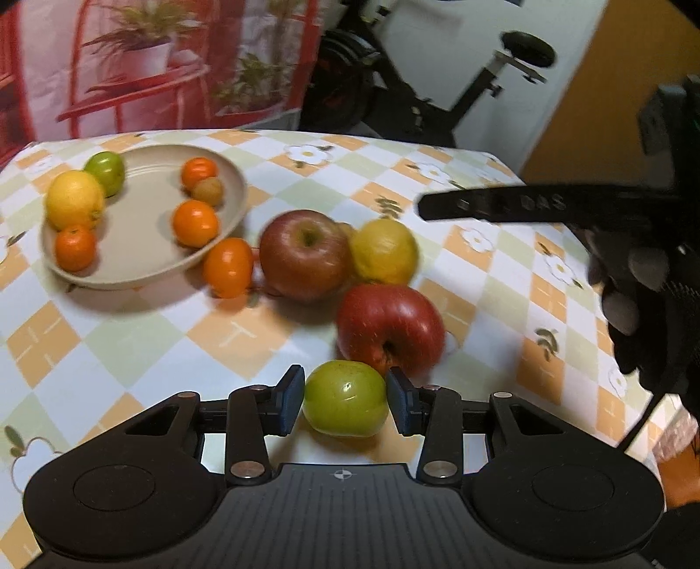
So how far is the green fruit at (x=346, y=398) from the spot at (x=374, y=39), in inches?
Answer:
52.9
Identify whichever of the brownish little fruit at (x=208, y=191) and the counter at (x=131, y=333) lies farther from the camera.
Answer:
brownish little fruit
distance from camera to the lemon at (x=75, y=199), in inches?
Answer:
7.4
